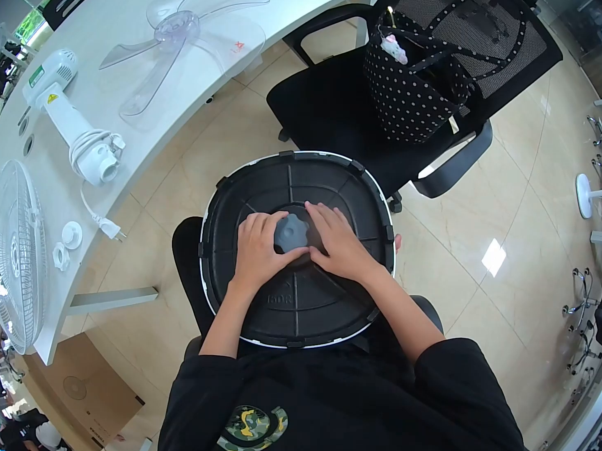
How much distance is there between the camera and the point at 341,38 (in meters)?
1.07

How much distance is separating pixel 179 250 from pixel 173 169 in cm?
75.7

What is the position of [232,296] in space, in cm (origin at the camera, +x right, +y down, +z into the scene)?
(-12.0, 12.5, 41.9)

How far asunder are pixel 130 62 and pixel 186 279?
0.51 metres

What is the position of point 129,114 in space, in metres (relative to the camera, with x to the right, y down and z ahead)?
(-0.305, -0.205, 0.342)

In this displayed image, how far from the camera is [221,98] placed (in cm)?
115.3

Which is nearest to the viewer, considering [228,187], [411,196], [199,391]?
[199,391]

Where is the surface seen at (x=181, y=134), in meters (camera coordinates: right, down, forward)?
(-0.611, -0.479, 1.139)

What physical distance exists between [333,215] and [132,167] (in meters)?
0.37

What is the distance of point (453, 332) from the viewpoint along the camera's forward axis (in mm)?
1125

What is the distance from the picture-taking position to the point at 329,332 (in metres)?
0.43

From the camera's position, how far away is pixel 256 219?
0.46 m

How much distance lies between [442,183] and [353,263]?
280mm

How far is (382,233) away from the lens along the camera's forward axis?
467mm

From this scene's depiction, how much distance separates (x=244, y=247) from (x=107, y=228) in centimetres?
24.7

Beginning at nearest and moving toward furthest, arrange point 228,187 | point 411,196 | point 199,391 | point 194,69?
point 199,391, point 194,69, point 228,187, point 411,196

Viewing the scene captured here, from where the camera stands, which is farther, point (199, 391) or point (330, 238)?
point (330, 238)

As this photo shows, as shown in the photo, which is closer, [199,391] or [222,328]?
[199,391]

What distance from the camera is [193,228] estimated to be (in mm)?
555

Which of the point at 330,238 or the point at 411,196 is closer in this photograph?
the point at 330,238

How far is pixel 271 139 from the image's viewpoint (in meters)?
1.15

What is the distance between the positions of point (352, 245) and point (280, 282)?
0.529 ft

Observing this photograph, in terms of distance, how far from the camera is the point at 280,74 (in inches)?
47.20
